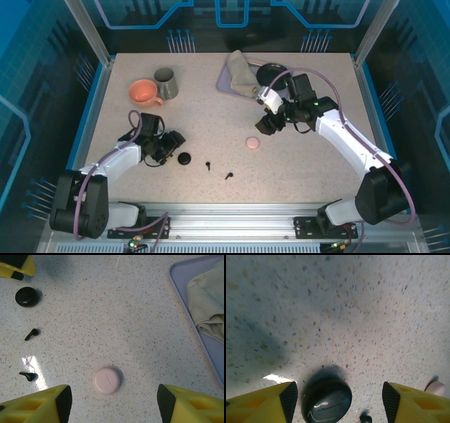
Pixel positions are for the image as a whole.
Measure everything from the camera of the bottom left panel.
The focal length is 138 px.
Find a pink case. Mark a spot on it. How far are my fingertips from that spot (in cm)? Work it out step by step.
Where the fingertips would meet: at (114, 391), depth ≈ 9.3 cm
Pink case: at (107, 380), depth ≈ 24.4 cm
Ahead = object depth - fingertip depth = 24.4 - 9.3 = 15.1 cm
Right of the fingertips ≈ -1.1 cm
Down from the fingertips ≈ 3.7 cm
Distance = sqrt(ahead^2 + right^2 + down^2) = sqrt(15.1^2 + (-1.1)^2 + 3.7^2) = 15.6 cm
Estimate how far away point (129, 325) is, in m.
0.295
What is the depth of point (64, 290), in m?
0.326
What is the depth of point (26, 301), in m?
0.302
